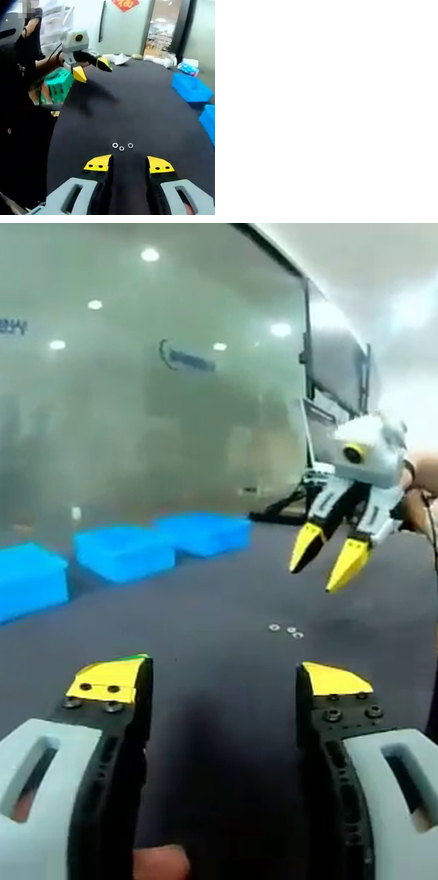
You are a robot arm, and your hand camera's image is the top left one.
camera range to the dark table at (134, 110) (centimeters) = 23.2
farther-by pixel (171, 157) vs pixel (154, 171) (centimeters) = 7.5
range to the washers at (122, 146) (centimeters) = 16.5
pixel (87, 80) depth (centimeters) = 33.5
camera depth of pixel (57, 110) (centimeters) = 44.1
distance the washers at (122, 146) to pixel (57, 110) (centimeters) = 38.8
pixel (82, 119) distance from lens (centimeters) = 21.3
